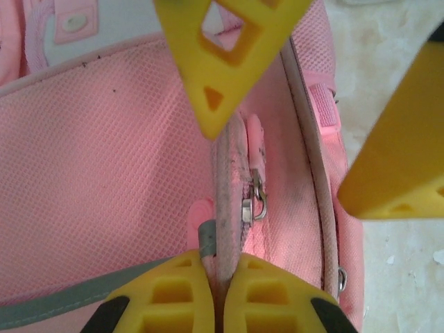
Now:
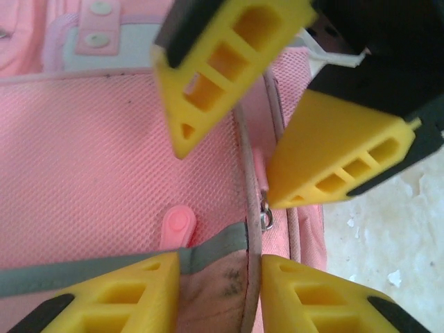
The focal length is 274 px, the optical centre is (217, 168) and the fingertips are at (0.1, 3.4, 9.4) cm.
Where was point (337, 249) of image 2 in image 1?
[375, 229]
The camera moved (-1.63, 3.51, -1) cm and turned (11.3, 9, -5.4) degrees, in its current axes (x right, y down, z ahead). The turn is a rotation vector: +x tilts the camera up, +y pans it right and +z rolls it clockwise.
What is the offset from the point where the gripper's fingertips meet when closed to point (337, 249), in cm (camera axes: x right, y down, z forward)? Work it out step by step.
Same point in image 1: (375, 229)
Lens distortion: small
Without the rotation = (375, 229) rotated by (-11.3, -9, 5.4) degrees = (322, 295)
Parallax in y = 295 - 249 = 46 px
Pixels from centre = 295 - 168 = 127 px
Depth = (focal length × move down - pixels from centre × move ahead) / parallax = (274 × 3.51 - 127 × (-1)) / 46 = (961.74 - (-127)) / 46 = 1088.74 / 46 = 23.7 cm
Right of the camera = (x - centre x) × depth / focal length = (337 - 217) × 23.7 / 274 = 10.4 cm
Down from the camera = (y - centre y) × depth / focal length = (249 - 168) × 23.7 / 274 = 7.0 cm
Offset = (right, down, depth) - fingertips = (10.4, 7.0, 23.7) - (0.1, 3.4, 9.4) = (10.3, 3.6, 14.3) cm
Between the fingers? no
